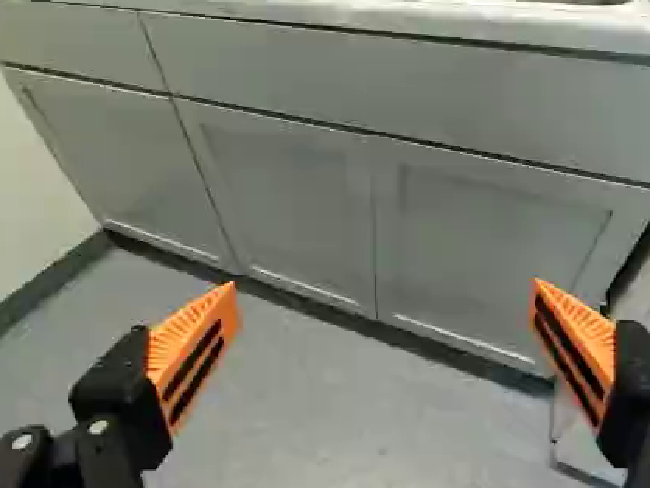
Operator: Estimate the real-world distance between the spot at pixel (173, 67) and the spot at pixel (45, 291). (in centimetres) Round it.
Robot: 101 centimetres
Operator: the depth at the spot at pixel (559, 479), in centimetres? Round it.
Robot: 78 centimetres
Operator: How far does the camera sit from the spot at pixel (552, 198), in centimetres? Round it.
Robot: 54 centimetres
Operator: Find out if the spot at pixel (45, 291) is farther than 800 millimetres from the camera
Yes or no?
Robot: yes
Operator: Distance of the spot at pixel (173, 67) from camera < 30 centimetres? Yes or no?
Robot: no
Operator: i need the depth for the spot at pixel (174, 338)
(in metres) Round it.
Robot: 0.15 metres
